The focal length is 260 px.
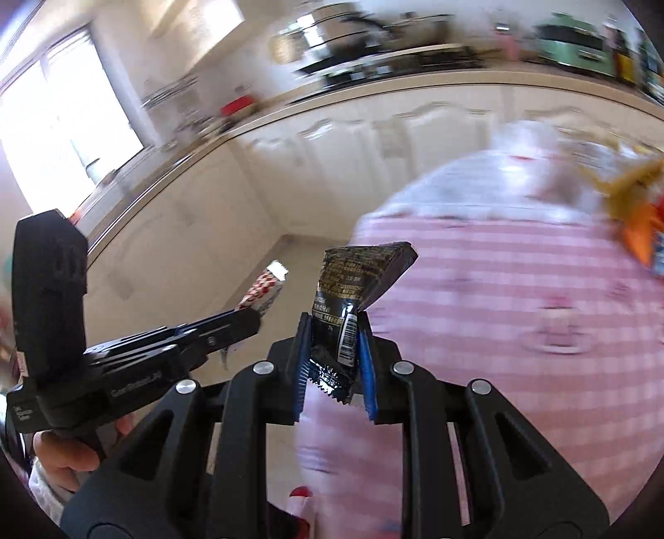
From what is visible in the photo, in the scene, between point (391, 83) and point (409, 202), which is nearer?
point (409, 202)

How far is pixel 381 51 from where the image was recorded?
0.706 meters

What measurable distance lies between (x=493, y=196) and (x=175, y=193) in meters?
1.172

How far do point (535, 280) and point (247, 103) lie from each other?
1.898 metres

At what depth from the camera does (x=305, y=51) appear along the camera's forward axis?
1.117m

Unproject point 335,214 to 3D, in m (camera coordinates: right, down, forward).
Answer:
(0.009, -0.199, 1.192)

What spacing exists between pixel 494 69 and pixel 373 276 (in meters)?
0.716

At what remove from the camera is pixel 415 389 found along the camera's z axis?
0.072 meters

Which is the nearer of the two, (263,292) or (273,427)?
(263,292)

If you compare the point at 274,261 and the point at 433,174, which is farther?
the point at 274,261

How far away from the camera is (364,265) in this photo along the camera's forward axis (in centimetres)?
13.0

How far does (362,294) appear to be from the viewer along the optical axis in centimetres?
12.0

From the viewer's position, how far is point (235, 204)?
1.249 metres

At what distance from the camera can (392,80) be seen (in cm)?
59.4

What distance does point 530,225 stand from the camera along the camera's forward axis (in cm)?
19.5

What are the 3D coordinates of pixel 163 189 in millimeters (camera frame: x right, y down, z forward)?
(-745, -298, 919)

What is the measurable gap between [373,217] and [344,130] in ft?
2.170

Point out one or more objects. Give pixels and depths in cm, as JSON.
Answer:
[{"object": "red-and-white wrapper", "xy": [265, 290], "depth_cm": 17.2}, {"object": "pink checked tablecloth", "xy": [518, 290], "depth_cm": 16.0}, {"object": "black foil wrapper", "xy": [352, 282], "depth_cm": 12.6}]
